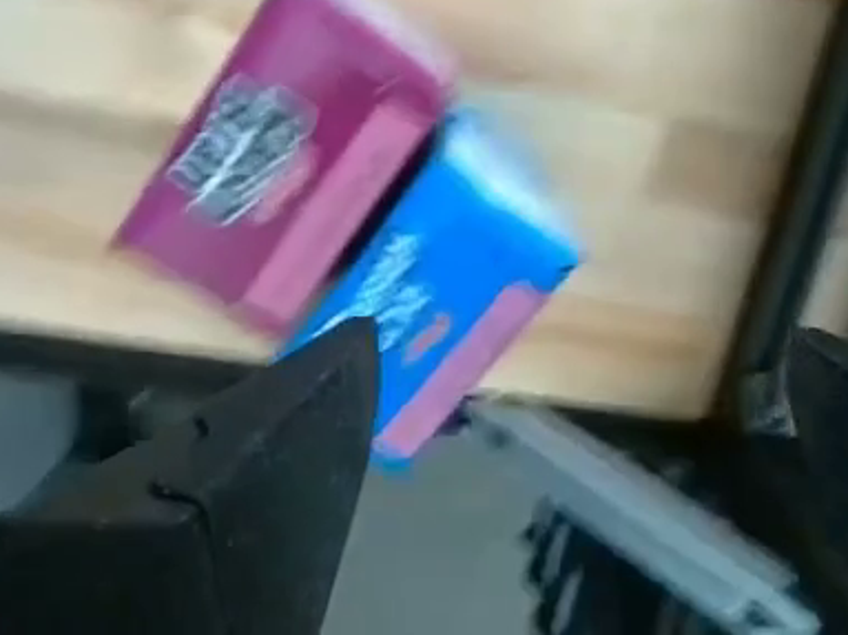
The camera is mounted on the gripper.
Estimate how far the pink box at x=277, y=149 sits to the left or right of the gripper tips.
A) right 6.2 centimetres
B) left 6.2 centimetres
B) left 6.2 centimetres
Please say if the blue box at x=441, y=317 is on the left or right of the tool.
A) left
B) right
A) left
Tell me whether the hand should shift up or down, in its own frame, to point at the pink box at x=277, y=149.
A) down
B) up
B) up
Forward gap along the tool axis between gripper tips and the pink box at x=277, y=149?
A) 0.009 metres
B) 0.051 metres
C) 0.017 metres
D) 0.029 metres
B) 0.051 metres
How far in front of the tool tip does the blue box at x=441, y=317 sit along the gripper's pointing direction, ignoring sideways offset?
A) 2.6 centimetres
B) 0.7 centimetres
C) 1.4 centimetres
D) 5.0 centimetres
D) 5.0 centimetres
